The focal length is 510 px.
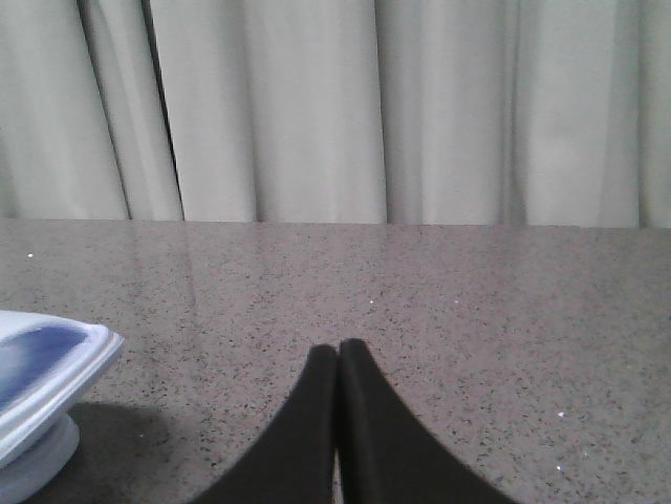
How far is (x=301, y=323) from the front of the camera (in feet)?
1.36

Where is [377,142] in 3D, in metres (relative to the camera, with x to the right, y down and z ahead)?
(0.045, -0.116, 0.600)

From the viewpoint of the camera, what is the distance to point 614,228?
58.8 centimetres

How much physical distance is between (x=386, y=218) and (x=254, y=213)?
0.552 ft

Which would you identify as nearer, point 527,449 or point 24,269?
point 527,449

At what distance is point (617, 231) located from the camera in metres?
0.58

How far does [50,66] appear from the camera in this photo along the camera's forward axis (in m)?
0.61

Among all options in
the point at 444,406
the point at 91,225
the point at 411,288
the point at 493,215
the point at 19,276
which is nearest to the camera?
the point at 444,406

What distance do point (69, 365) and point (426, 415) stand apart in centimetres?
19.7

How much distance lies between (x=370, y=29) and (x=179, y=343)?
0.38m

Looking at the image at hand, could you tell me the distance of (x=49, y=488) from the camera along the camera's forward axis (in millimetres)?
267

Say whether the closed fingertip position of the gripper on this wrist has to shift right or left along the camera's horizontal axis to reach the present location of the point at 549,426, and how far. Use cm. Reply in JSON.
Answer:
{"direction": "right", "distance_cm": 12.0}

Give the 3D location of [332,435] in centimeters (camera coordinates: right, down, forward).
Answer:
(-0.1, 3.0, 8.0)

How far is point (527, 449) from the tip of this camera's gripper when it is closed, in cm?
21.0

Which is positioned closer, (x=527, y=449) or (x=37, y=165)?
(x=527, y=449)

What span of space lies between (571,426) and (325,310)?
205 mm

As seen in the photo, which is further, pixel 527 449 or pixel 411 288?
pixel 411 288

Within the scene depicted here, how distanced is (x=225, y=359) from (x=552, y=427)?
0.715 ft

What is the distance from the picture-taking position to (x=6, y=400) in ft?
0.75

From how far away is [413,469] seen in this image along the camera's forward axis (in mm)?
67

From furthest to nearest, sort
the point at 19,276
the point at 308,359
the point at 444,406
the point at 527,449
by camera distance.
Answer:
1. the point at 19,276
2. the point at 444,406
3. the point at 527,449
4. the point at 308,359

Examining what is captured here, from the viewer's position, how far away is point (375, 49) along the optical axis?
0.57 m

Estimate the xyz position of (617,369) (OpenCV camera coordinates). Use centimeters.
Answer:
(18.6, 8.5, 34.6)

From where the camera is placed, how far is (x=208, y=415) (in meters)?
0.32

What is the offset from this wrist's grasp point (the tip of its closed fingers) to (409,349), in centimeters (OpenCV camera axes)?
(5.1, 4.7, 25.9)

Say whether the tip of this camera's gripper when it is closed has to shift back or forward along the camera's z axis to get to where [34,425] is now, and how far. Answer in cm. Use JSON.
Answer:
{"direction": "forward", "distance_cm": 7.7}

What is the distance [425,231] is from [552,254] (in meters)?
0.14
